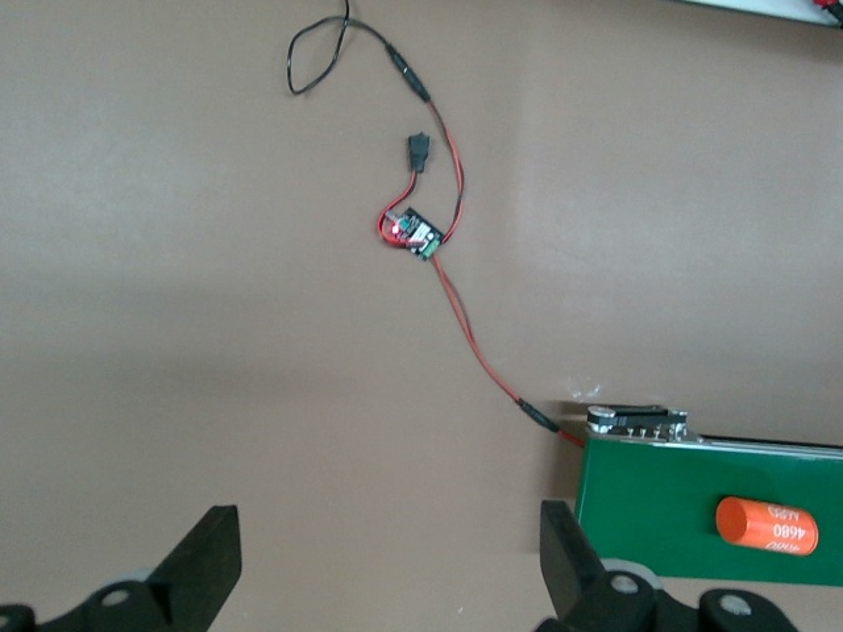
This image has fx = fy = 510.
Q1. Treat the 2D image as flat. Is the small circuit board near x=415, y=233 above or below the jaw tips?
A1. above

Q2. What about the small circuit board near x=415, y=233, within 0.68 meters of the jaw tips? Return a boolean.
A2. true

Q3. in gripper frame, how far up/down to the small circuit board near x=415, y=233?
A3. 0.121 meters up

